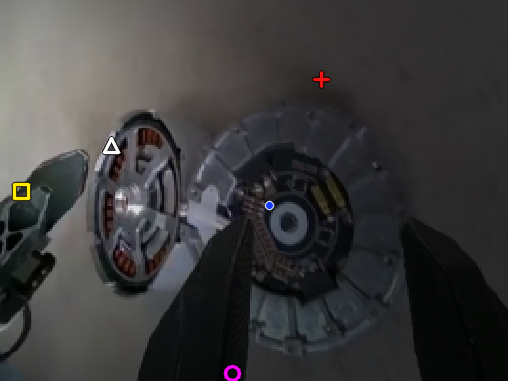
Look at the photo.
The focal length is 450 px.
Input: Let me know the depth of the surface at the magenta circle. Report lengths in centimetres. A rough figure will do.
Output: approximately 7 centimetres
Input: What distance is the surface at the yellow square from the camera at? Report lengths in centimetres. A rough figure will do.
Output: approximately 24 centimetres
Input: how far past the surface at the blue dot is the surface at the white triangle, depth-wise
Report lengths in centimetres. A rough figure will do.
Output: approximately 5 centimetres
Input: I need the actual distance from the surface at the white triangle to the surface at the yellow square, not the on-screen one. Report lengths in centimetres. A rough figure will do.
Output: approximately 6 centimetres
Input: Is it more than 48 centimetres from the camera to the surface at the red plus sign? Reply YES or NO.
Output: NO
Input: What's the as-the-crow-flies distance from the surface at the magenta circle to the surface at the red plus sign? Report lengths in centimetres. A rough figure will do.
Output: approximately 15 centimetres
